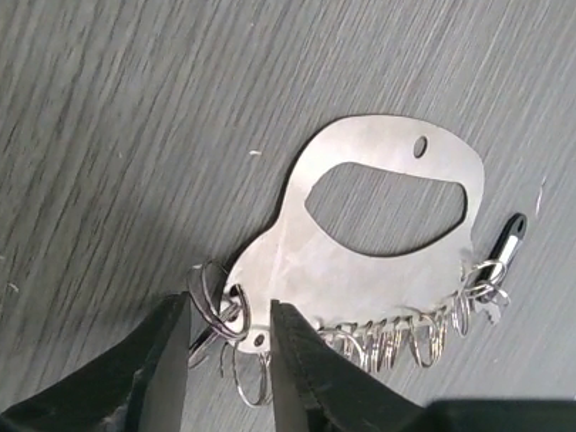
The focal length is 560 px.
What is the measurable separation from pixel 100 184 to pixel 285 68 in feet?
0.189

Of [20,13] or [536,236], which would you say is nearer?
[20,13]

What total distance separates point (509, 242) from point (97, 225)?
22.4 cm

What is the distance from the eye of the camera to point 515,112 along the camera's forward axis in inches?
9.67

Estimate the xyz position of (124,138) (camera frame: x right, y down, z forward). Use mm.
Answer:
(-37, -17, 122)

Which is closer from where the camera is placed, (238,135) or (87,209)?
(87,209)

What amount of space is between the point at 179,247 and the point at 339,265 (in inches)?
2.66

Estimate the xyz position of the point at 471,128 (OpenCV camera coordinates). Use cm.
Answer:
(7.1, -3.4, 22.5)

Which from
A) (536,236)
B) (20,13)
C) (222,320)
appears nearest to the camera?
(20,13)

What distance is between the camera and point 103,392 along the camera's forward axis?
0.078 metres

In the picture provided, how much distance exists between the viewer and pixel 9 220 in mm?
110

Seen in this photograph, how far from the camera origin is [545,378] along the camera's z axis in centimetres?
45.2

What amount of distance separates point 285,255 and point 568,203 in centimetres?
22.7

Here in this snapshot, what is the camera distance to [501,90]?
230 millimetres

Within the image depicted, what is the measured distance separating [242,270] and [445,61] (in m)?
0.101

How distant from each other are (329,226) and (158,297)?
0.065 m

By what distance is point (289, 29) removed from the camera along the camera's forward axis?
14.4cm

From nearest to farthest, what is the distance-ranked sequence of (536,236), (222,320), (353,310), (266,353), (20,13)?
(20,13) → (222,320) → (266,353) → (353,310) → (536,236)

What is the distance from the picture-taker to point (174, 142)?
132 millimetres

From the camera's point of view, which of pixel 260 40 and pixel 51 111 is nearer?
pixel 51 111

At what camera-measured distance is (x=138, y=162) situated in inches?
5.00

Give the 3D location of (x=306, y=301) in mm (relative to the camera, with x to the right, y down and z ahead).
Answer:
(6, 29, 189)

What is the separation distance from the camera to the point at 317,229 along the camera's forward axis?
0.178 m
